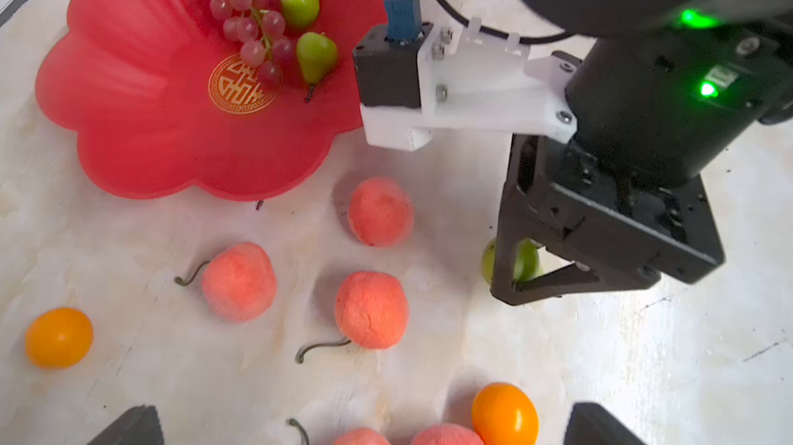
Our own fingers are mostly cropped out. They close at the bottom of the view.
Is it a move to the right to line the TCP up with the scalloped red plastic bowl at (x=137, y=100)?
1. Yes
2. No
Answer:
2. No
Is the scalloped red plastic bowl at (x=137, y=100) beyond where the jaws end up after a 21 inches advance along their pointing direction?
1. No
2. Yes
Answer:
1. No
